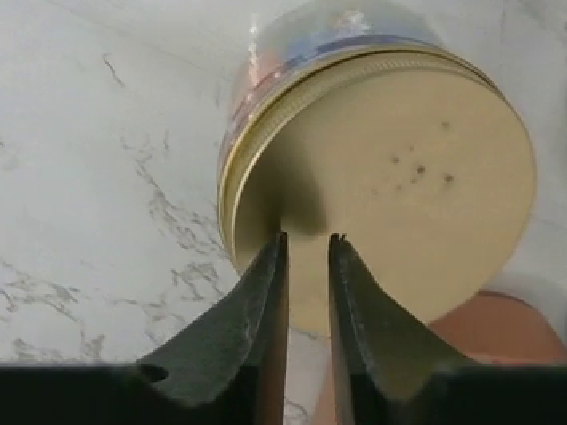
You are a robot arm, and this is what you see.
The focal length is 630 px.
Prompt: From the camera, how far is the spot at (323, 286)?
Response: 16.5 centimetres.

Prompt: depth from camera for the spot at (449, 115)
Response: 14.5 centimetres.

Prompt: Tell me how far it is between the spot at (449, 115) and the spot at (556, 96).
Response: 9.5 centimetres.

